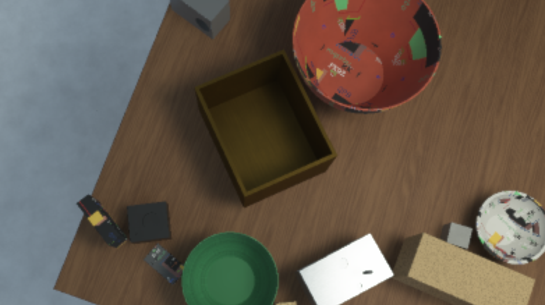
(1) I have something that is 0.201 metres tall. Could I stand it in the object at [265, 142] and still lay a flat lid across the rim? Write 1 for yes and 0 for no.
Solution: 0
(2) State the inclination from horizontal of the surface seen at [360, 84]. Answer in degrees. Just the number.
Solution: 0
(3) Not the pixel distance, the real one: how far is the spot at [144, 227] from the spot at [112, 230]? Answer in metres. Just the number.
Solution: 0.055
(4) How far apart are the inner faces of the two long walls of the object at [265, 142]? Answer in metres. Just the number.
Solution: 0.140
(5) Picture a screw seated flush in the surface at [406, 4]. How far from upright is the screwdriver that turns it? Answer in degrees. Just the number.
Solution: 74
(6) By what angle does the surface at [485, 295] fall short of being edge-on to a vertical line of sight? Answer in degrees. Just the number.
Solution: 90
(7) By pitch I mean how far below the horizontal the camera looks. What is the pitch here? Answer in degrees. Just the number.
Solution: 74
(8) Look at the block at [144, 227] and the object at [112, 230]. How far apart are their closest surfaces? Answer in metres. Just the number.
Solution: 0.007
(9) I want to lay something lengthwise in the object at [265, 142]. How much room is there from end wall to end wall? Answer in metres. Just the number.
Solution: 0.175
